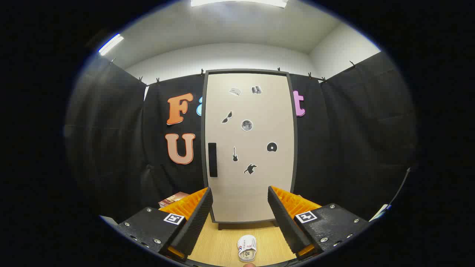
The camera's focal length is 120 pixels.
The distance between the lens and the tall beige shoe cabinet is 17.0 in.
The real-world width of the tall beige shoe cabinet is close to 13.5 in.
